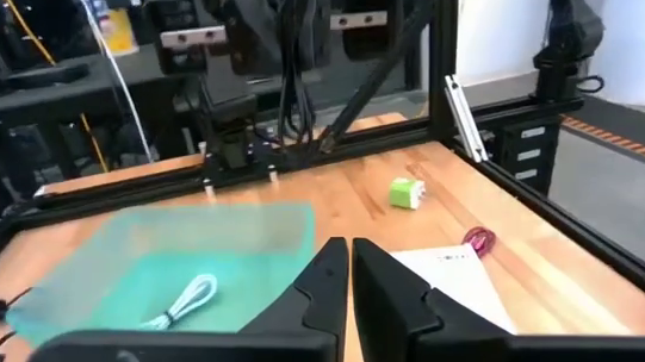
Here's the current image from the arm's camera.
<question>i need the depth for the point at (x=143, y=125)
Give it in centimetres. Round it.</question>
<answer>around 89 centimetres</answer>
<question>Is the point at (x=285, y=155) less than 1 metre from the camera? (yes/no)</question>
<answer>yes</answer>
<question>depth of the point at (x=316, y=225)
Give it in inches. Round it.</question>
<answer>around 20 inches</answer>
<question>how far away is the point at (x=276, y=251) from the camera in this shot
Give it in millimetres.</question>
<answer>around 467 millimetres</answer>
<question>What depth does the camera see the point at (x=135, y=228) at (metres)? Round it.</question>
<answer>around 0.48 metres</answer>
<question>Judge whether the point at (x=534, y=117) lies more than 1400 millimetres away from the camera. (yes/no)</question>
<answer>no</answer>
